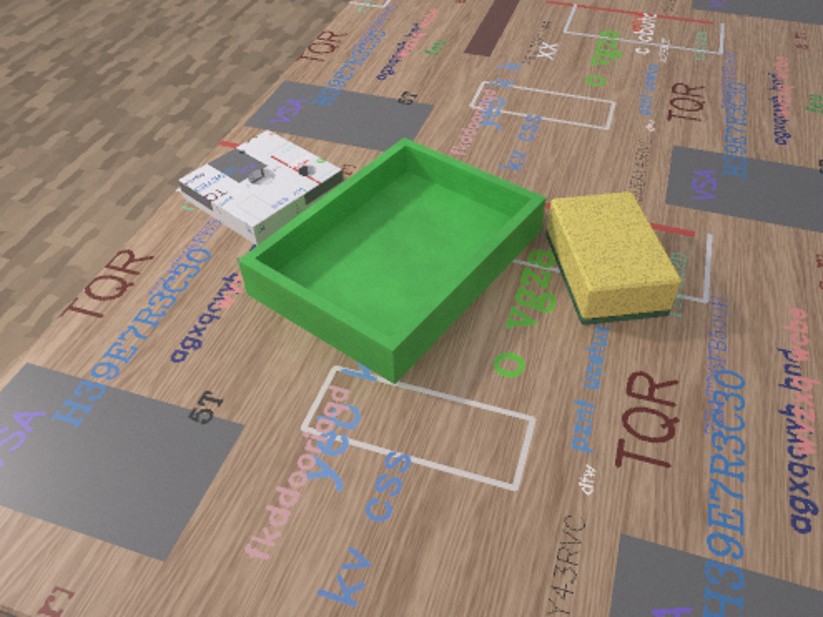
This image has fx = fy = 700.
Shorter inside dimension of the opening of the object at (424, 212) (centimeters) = 12
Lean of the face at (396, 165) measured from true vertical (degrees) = 2
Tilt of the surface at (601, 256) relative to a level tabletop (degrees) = 0
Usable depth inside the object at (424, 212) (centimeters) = 3
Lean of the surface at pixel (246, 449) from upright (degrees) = 90
